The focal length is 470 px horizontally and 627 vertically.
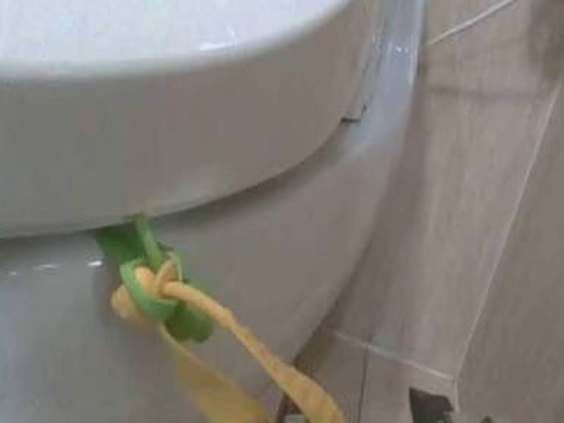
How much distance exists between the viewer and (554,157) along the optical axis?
2.107 feet

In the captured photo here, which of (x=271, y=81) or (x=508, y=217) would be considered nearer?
(x=271, y=81)

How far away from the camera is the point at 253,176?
0.227 meters

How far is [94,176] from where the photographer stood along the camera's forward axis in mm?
176

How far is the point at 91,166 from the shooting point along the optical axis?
0.175m

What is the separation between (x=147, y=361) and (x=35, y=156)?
83 mm

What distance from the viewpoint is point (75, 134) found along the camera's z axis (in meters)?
0.167

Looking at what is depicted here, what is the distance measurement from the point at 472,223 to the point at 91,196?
655mm

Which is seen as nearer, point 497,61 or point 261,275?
point 261,275

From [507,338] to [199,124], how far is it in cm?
60.1

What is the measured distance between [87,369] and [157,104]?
3.47 inches

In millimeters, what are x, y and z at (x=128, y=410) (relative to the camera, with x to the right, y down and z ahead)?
(-69, 68, 218)

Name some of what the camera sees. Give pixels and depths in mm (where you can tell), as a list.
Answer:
- green-yellow band (235,327)
- toilet bowl (5,380): 188 mm

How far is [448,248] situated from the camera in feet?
2.411

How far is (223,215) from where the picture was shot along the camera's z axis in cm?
22.9

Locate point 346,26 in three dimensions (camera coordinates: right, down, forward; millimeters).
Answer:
(34, -71, 248)

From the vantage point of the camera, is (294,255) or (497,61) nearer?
(294,255)

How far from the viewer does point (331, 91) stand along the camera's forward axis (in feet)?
0.843
